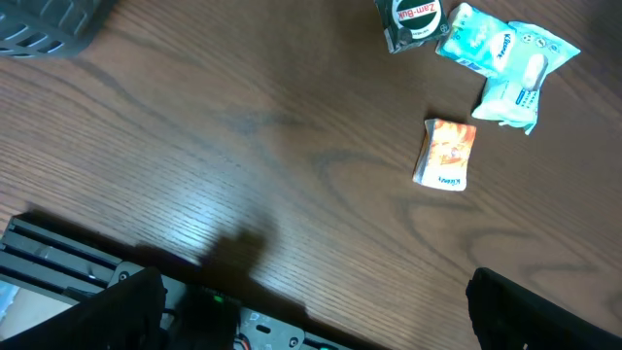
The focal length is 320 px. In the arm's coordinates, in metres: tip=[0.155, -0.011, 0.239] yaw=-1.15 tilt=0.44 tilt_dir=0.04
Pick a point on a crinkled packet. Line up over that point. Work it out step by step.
Crinkled packet: pixel (450, 136)
Where the gripper would land: (272, 194)
Offset right in the image ≈ 0.187 m
Offset up in the image ≈ 0.064 m
Image right, in the arm's axes = (cos(yaw), sin(yaw)) = (cos(-1.15), sin(-1.15)) = (0.408, -0.913)
Image up, in the arm's axes = (-sin(yaw), cos(yaw)) = (0.913, 0.408)
Move = offset right * image right + offset up * image up = 0.187 * (0.408, -0.913) + 0.064 * (0.913, 0.408) = (0.135, -0.145) m
Goal = tip + move = (0.155, -0.011) + (0.135, -0.145) = (0.290, -0.156) m
Length of the move = sqrt(0.135^2 + (-0.145)^2) = 0.198 m
Lined up before the move (within 0.02 m)? 0.198 >= 0.02, so no
